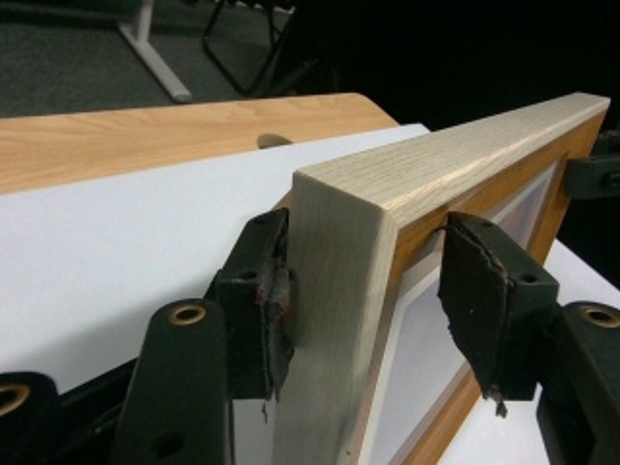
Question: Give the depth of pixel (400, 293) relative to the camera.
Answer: around 9.7 centimeters

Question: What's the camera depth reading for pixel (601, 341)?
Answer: around 6.0 centimeters

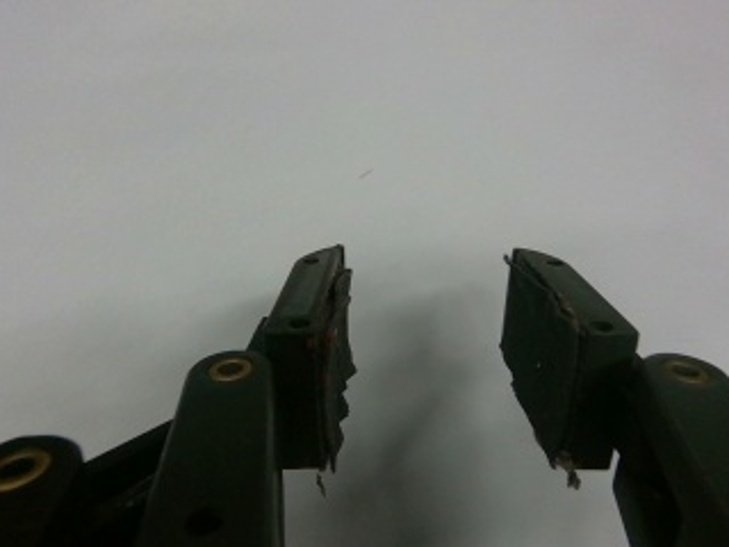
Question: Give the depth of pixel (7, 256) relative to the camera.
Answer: around 16.8 centimeters

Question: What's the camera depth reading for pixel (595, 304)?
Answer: around 8.1 centimeters

